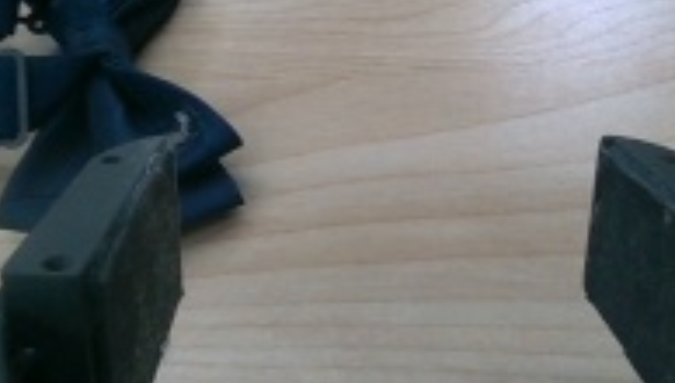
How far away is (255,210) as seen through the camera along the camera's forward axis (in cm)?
16.4

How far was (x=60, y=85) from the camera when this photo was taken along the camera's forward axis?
0.563 feet

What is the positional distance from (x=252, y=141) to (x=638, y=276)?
0.107m

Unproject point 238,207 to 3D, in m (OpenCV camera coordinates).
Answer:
(-0.022, 0.003, 0.165)

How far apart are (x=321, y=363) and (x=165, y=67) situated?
100 mm

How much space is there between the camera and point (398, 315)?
0.463 ft

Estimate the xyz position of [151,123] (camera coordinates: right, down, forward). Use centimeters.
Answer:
(-4.3, -1.6, 17.2)

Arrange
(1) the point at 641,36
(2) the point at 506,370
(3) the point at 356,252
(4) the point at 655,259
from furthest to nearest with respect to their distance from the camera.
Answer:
(1) the point at 641,36, (3) the point at 356,252, (2) the point at 506,370, (4) the point at 655,259

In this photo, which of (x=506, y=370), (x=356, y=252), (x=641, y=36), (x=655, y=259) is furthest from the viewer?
(x=641, y=36)

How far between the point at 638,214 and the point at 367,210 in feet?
0.249

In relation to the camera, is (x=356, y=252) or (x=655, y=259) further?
(x=356, y=252)

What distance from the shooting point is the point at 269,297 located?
0.149m

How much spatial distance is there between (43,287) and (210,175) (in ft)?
0.303

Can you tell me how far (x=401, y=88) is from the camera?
0.584 feet

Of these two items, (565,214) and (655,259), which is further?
(565,214)

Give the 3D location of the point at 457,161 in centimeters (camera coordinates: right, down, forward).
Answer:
(2.5, -0.6, 16.1)

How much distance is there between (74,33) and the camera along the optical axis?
0.611 feet

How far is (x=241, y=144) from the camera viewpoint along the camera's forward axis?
162 millimetres

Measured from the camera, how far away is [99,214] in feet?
0.261

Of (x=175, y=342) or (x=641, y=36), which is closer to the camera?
(x=175, y=342)

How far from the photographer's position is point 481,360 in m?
0.132

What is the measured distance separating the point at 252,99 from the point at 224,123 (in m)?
0.027

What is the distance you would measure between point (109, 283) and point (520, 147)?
108mm
